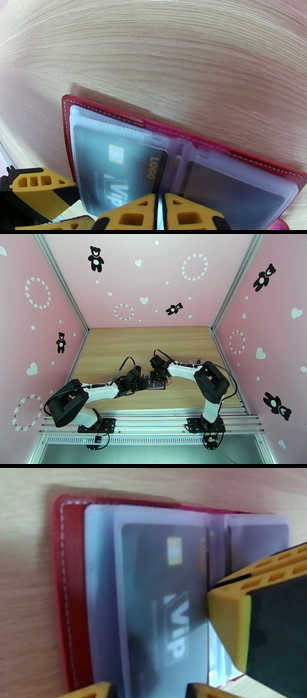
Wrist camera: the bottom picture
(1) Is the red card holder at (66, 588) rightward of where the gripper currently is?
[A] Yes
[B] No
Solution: [B]
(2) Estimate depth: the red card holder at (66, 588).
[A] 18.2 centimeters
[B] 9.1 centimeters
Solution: [B]
